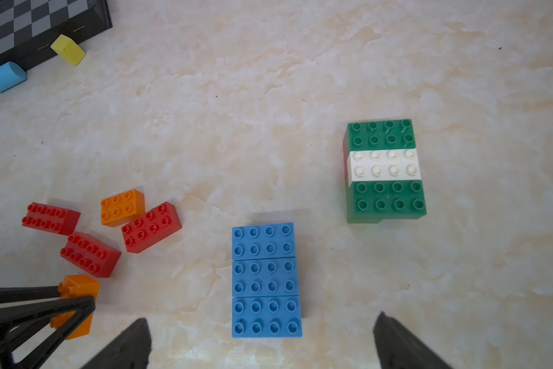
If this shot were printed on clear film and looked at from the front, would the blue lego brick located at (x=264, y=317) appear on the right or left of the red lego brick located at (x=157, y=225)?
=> right
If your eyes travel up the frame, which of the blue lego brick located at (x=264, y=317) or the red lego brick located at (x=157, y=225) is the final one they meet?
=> the red lego brick
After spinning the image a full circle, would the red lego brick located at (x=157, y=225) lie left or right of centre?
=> left
